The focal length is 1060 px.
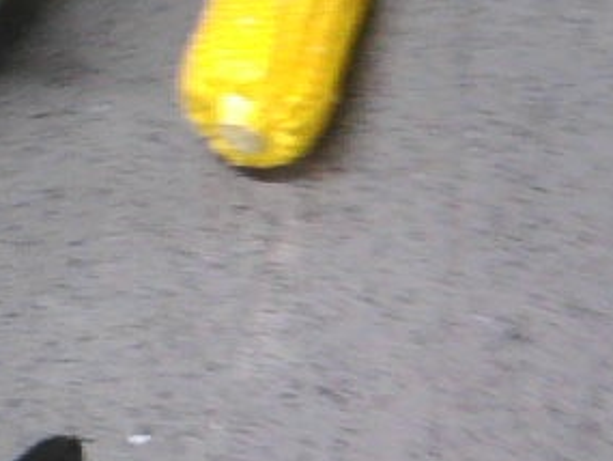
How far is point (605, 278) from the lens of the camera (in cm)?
34.4

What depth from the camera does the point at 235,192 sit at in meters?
0.37

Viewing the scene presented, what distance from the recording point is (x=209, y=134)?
1.181ft

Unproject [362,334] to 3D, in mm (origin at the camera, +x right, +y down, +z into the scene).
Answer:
(18, 33, 335)

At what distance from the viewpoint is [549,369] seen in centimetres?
32.5

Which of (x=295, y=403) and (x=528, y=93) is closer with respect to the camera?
(x=295, y=403)

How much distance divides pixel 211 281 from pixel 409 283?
0.07 metres

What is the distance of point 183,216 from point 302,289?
0.167 ft

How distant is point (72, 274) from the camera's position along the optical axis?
353 millimetres

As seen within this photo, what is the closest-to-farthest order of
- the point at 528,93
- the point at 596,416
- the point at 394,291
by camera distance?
the point at 596,416 → the point at 394,291 → the point at 528,93

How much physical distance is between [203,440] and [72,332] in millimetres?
57

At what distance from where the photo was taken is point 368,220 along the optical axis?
362 mm

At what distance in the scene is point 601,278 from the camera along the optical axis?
1.128ft

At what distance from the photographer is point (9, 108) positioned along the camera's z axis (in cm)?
39.7

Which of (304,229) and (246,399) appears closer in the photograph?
(246,399)

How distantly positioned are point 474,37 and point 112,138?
5.69 inches

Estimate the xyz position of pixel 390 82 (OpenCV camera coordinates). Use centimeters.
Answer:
(3.2, -5.6, 40.0)

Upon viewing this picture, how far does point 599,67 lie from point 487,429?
16.2 cm

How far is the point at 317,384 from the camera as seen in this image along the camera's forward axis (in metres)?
0.33

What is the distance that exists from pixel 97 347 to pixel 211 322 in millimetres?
36

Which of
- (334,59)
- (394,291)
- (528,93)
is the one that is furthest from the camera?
(528,93)

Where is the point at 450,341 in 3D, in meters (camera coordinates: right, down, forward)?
(0.046, 0.035, 0.332)

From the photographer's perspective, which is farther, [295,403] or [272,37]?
[272,37]
